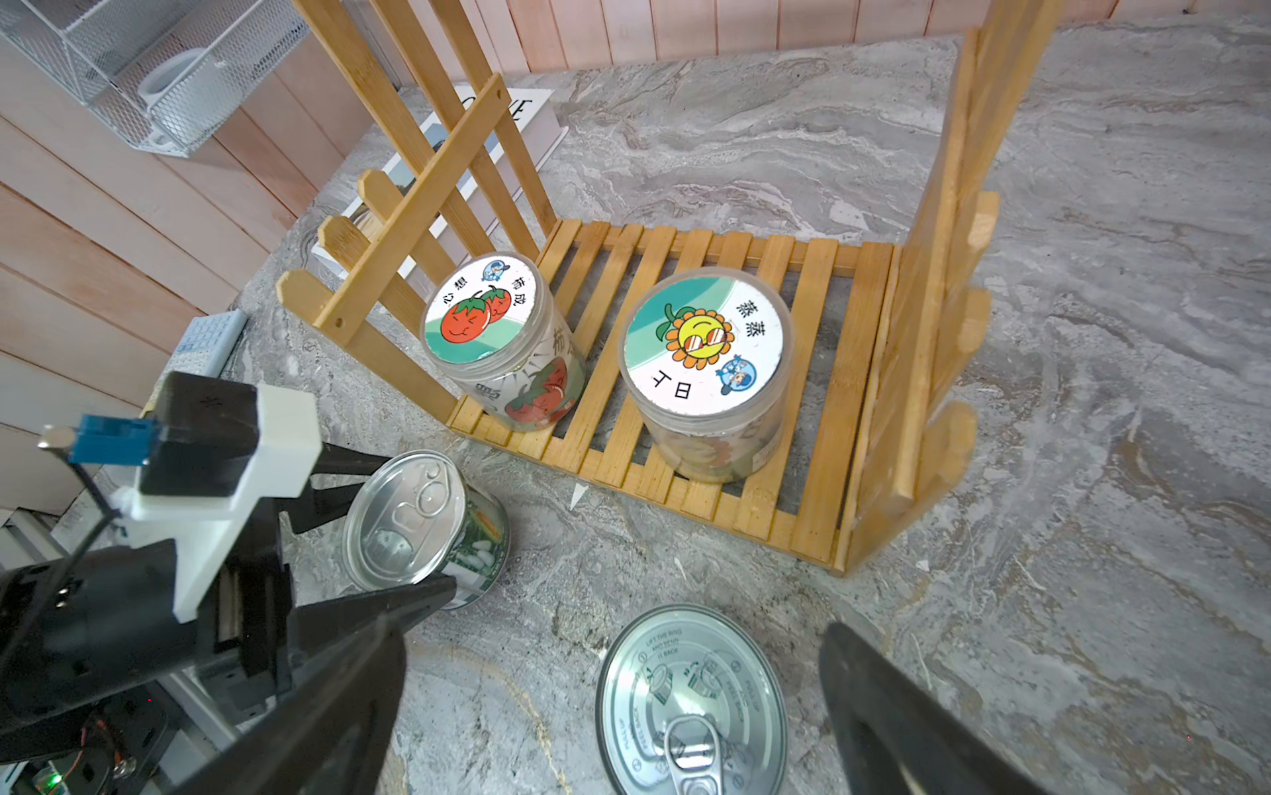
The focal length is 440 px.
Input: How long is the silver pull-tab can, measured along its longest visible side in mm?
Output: 94
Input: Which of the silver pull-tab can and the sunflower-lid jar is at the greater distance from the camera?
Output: silver pull-tab can
